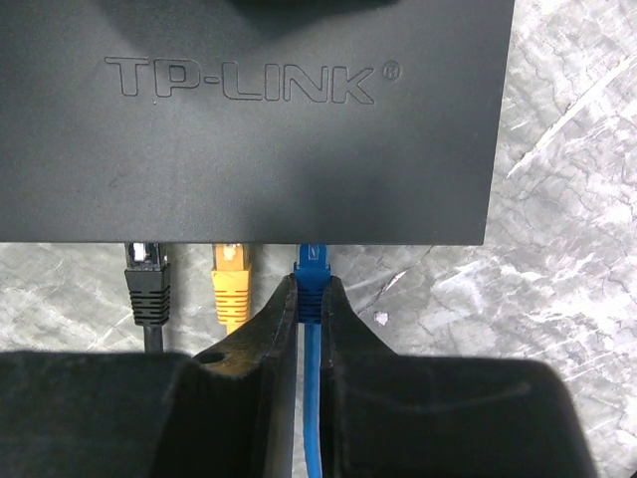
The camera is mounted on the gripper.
<question>Can you measure the black plug at pixel (146, 278) to the blue plug at pixel (313, 264)? (in inches)</question>
<answer>2.2</answer>
<question>If I'm looking through this camera, how far away is the black plug at pixel (146, 278)? (in inches)</question>
<answer>4.9</answer>
<question>camera to the yellow plug at pixel (230, 284) distance pls
(in inches)</question>
<answer>5.5</answer>
<question>State how much farther from the camera the surface at (577, 287) is than the flat black box marked TP-LINK at pixel (250, 129). (in inches)</question>
<answer>2.1</answer>
